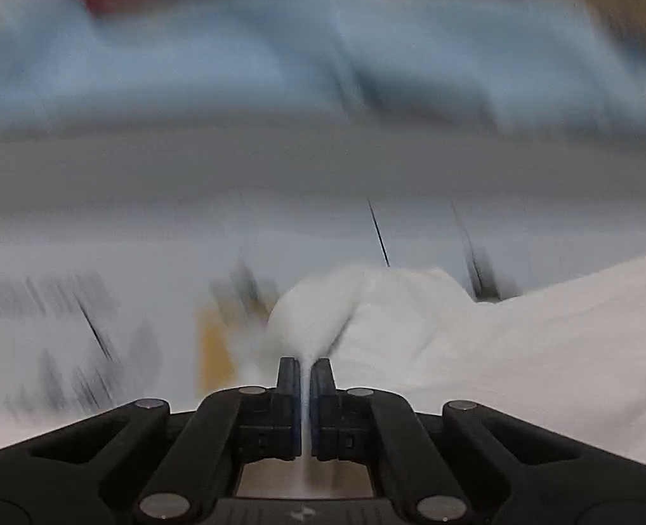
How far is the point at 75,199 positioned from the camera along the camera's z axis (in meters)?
0.37

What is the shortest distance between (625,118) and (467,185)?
0.28 m

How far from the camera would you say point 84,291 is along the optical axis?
0.30m

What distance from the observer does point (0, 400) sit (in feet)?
0.78

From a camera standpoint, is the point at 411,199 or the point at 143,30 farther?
the point at 143,30

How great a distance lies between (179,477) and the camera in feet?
0.22

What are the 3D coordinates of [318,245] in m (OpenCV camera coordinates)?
(-0.004, -0.012, 0.355)

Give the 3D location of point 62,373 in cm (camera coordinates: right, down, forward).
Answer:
(-16.1, 7.0, 25.8)

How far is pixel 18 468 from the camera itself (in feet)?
0.20

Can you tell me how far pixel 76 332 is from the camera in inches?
11.02

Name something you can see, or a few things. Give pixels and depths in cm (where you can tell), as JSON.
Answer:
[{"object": "white garment", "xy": [561, 350]}, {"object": "light blue blanket", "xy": [256, 65], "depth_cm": 48.4}, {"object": "printed bedsheet", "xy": [21, 274], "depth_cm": 30.6}]

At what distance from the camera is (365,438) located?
10.2 centimetres

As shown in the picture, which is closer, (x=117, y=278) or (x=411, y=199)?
(x=117, y=278)

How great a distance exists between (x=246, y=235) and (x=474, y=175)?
0.23 m

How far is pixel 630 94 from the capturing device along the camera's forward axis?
501 millimetres

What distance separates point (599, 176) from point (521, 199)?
13.6 cm

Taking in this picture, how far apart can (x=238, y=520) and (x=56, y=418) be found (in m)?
0.24

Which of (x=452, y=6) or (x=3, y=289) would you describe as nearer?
(x=3, y=289)
